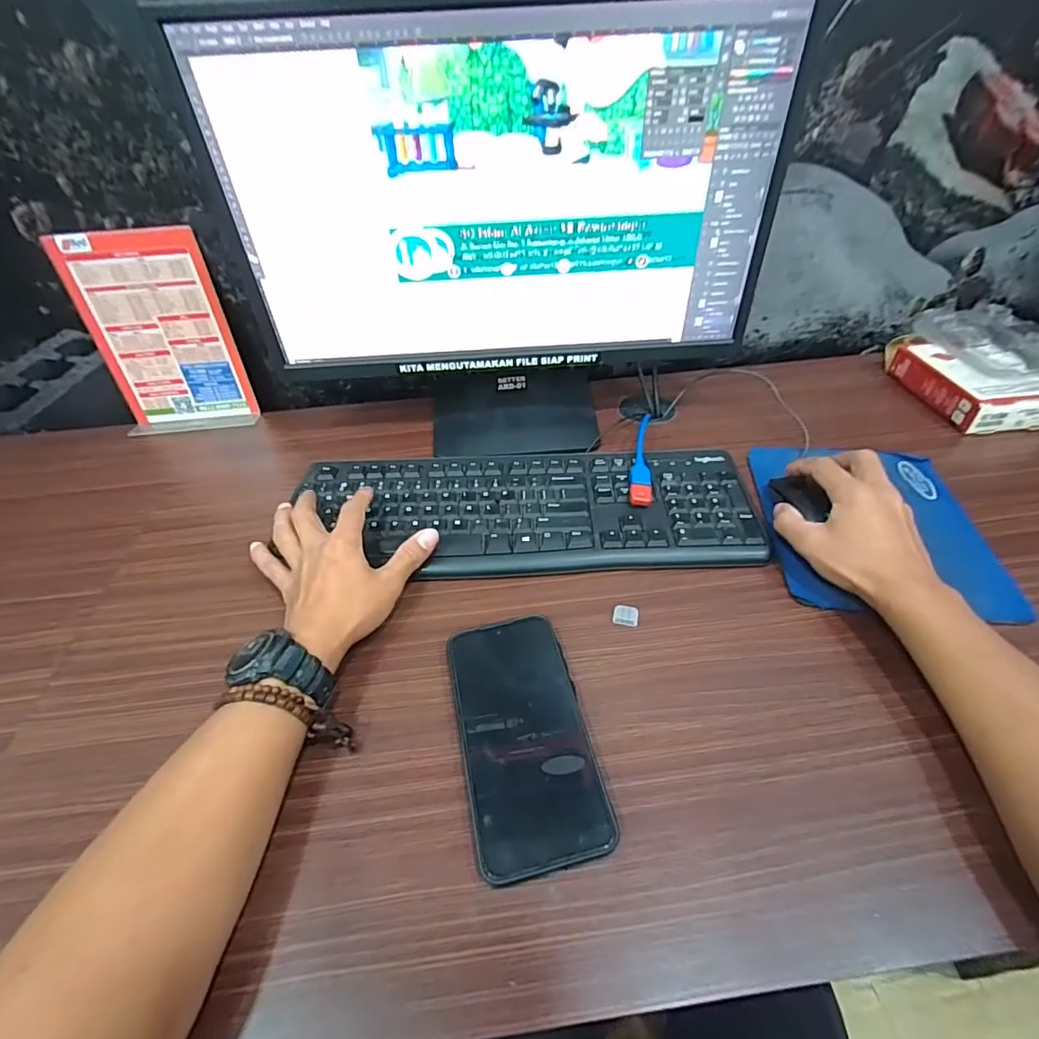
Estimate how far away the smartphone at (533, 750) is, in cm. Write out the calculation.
Edges: (492, 626), (555, 872)
Actual size parallel to the image plane ≈ 16.5 cm
Size in the image = √((555 − 492)² + (872 − 626)²) = 254 px
Focal length ≈ 510 px
Distance from the camera = focal length × actual size / size in the image = 510 × 16.5 / 254 = 33.1 cm
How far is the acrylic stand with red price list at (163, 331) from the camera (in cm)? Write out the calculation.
Edges: (41, 237), (258, 419)
Actual size parallel to the image plane ≈ 32.8 cm
Size in the image = √((258 − 41)² + (419 − 237)²) = 283 px
Distance from the camera = focal length × actual size / size in the image = 510 × 32.8 / 283 = 59.1 cm
